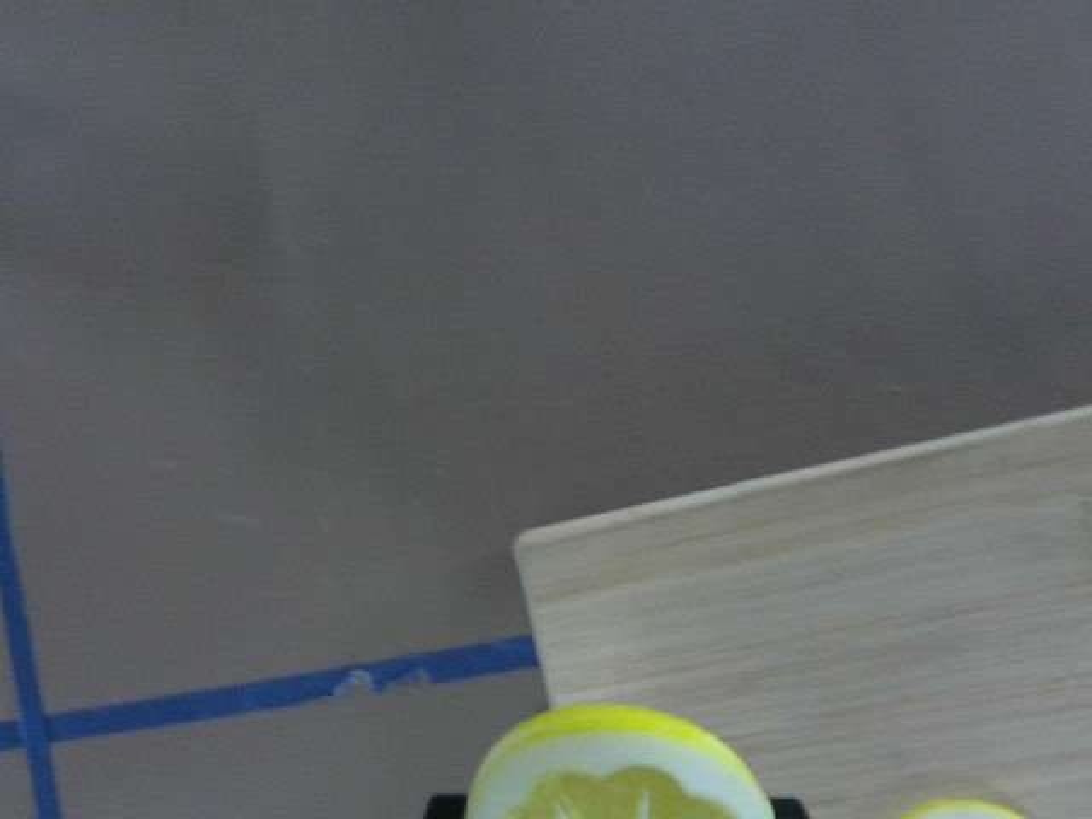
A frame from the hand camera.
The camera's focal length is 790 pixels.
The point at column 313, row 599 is 0.000m above the work surface.
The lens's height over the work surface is 0.245m.
